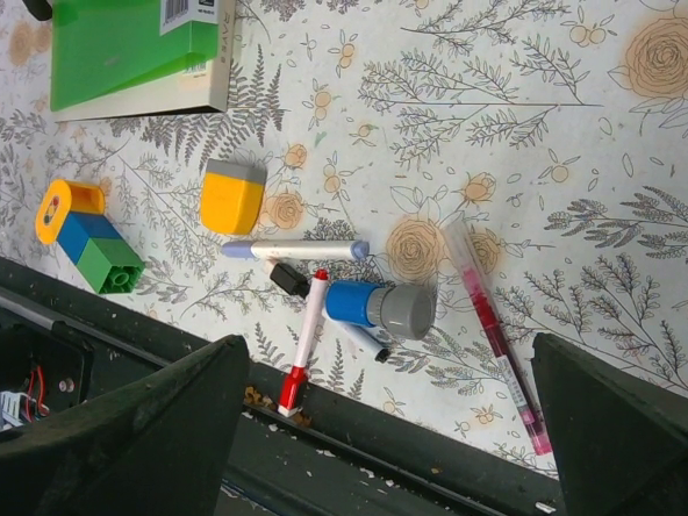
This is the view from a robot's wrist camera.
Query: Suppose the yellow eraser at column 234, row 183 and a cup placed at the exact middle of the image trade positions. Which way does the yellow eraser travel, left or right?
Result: right
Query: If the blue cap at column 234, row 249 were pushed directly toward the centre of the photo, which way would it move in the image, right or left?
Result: right
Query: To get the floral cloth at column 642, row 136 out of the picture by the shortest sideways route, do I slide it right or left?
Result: right
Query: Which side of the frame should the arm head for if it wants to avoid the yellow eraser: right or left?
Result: right
